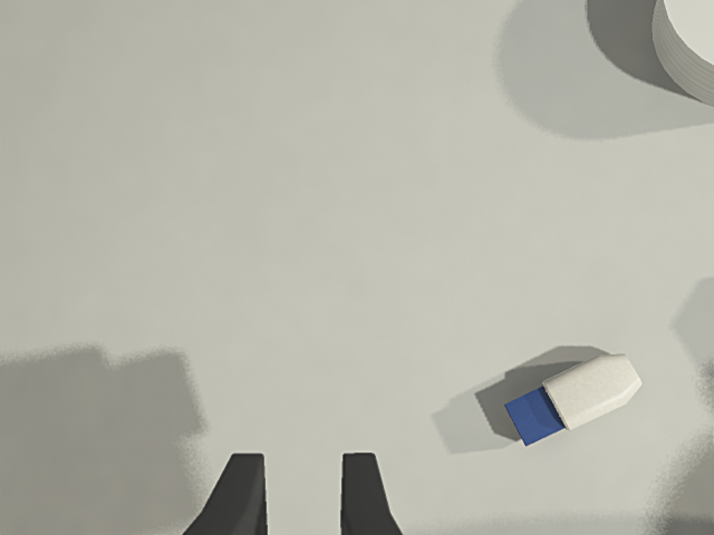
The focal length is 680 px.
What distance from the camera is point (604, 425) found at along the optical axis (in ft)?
0.59

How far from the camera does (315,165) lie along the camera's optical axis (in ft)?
0.72

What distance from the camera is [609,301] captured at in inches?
7.40

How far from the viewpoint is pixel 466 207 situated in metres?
0.20

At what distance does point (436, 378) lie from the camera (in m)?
0.20

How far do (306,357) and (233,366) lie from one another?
2.4 cm

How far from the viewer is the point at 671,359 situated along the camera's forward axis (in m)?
0.18

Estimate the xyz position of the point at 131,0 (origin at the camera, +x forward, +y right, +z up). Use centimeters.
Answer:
(25.5, -8.4, 10.0)

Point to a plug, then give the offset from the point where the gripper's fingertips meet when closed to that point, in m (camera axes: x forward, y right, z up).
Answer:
(575, 397), offset (0.045, 0.065, 0.011)

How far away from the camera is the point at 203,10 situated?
245 mm

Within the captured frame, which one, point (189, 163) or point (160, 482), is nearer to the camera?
point (160, 482)

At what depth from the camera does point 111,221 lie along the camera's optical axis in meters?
0.23

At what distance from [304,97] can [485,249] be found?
0.262 feet

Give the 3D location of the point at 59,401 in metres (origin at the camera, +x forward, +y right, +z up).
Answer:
(0.224, -0.097, -0.044)

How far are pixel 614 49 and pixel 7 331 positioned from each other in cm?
21.8
